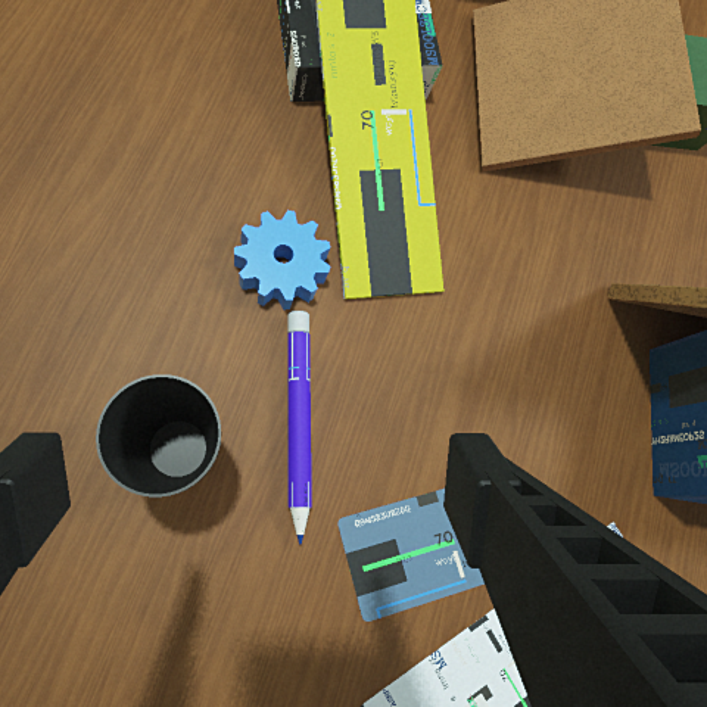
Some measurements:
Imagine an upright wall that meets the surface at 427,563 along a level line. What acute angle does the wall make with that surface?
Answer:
90 degrees
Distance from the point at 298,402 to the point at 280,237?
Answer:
9.6cm
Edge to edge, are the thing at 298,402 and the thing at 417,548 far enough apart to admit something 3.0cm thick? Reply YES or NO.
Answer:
NO
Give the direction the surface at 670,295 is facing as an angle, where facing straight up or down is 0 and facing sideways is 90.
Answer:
90 degrees
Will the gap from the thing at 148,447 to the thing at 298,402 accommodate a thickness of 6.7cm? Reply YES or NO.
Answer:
NO
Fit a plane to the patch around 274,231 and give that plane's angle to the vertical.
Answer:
90 degrees
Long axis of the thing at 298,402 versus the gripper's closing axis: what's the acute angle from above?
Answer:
89 degrees
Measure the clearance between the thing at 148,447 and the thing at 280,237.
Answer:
7.5cm
